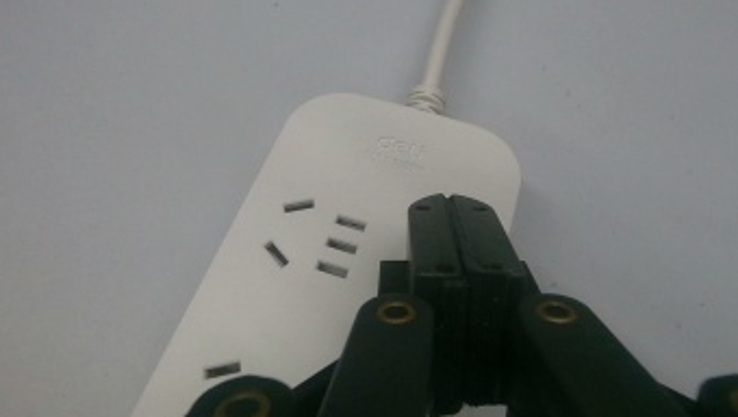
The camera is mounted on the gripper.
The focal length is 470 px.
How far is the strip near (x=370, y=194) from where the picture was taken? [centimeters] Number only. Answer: 12.7
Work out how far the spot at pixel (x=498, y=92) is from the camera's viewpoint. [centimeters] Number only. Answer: 18.1
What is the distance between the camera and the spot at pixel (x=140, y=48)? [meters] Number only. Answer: 0.195
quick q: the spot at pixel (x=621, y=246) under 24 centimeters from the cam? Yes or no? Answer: Yes
